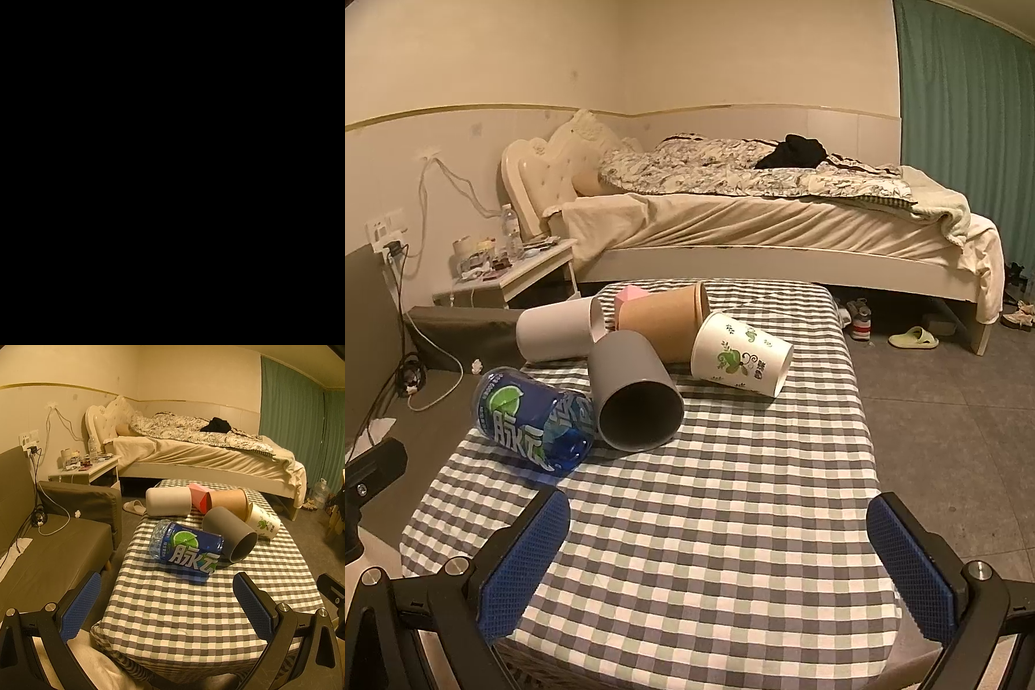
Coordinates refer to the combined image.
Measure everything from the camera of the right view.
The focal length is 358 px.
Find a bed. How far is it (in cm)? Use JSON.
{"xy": [779, 225], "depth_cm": 121.8}
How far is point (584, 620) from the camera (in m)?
0.176
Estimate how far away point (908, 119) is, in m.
1.863
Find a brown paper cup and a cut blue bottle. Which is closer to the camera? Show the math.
Brown paper cup: pixel (662, 323), depth ≈ 34.8 cm
Cut blue bottle: pixel (533, 422), depth ≈ 23.9 cm
Comparison: 23.9 < 34.8
Closer to the camera: cut blue bottle
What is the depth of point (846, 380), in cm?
36.1
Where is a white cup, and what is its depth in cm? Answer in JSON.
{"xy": [553, 335], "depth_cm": 38.2}
